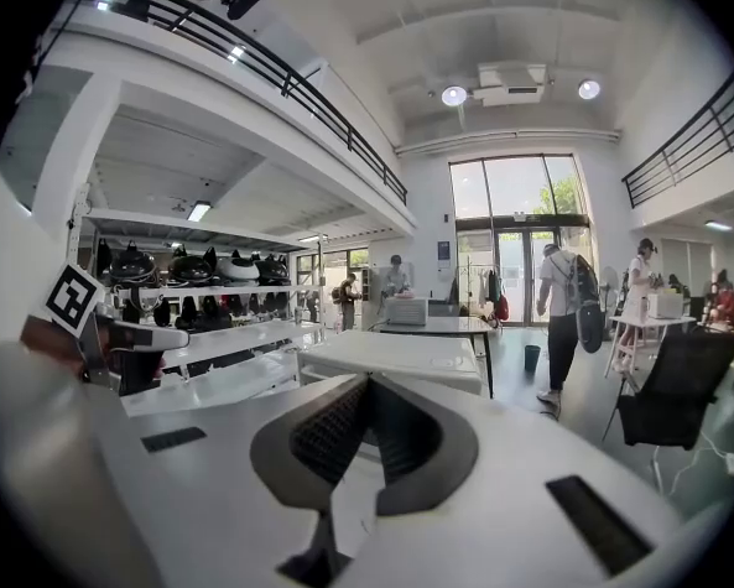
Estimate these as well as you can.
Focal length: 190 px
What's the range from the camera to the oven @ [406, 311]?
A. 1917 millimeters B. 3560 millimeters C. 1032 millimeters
A.
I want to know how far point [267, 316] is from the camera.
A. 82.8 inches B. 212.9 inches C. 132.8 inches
A.
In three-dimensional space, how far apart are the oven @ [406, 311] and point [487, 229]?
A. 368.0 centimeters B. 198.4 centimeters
A.
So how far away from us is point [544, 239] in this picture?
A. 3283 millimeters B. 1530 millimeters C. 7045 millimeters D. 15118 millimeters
A.
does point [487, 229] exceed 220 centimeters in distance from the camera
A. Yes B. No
A.
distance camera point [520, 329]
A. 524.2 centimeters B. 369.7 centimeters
B.
